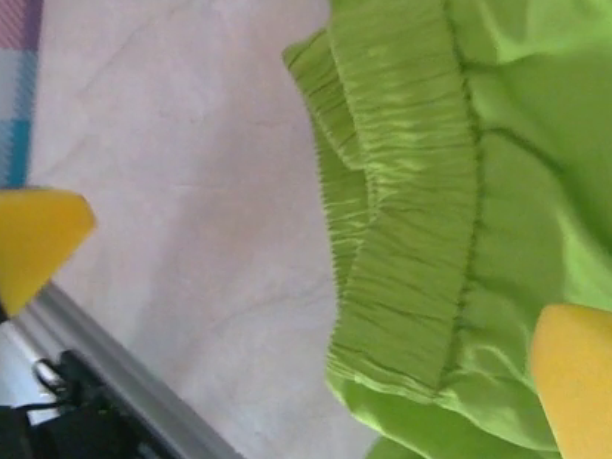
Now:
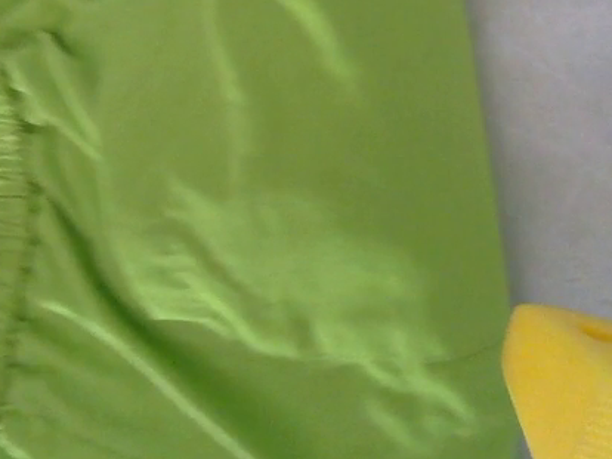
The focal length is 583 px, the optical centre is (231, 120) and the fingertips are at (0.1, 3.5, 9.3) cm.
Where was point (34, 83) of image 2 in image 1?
[492, 8]
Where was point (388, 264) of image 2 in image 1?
out of view
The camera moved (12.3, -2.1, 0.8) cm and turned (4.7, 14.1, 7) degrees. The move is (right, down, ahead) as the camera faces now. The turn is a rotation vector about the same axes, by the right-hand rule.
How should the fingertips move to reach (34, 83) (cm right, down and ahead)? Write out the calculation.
Same point in image 1: (492, 8)
Lens distortion: small
Without the rotation = (492, 8) rotated by (-4.7, -14.1, -7) degrees = (321, 43)
Parallax in x = 321 - 34 = 287 px
Pixels from centre = 321 - 231 = 90 px
Depth = (focal length * move right - pixels from centre * move ahead) / parallax = (583 * 12.3 - 90 * 0.8) / 287 = (7170.9 - 72) / 287 = 7098.9 / 287 = 24.7 cm
Right of the camera = (x - centre x) * depth / focal length = (34 - 231) * 24.7 / 583 = -8.3 cm
Down from the camera = (y - centre y) * depth / focal length = (83 - 120) * 24.7 / 583 = -1.6 cm
Offset = (right, down, depth) - fingertips = (-8.3, -1.6, 24.7) - (0.1, 3.5, 9.3) = (-8.4, -5.1, 15.4) cm
Between the fingers? no
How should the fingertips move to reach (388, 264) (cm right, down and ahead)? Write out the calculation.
Same point in image 1: out of view, so can't triangulate
Estimated depth: about 16.4 cm
Right of the camera = (x - centre x) * depth / focal length = (388 - 231) * 16.4 / 583 = 4.4 cm
Down from the camera = (y - centre y) * depth / focal length = (264 - 120) * 16.4 / 583 = 4.1 cm
Offset = (right, down, depth) - fingertips = (4.4, 4.1, 16.4) - (0.1, 3.5, 9.3) = (4.3, 0.6, 7.1) cm
Between the fingers? no
